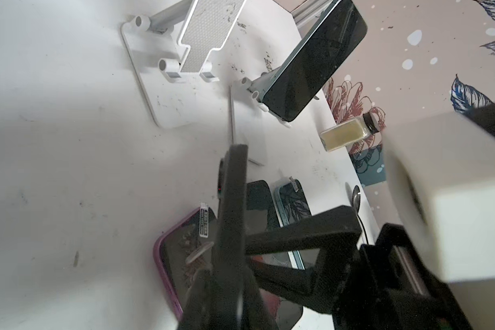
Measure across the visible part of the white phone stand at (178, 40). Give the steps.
Real span ≈ 8.9 cm
Edges: (128, 22), (210, 52)
Span in the image = sqrt((210 - 128)^2 + (52 - 22)^2) = 87 px
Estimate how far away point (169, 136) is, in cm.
27.0
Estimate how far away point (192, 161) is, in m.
0.28
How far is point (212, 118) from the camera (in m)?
0.33
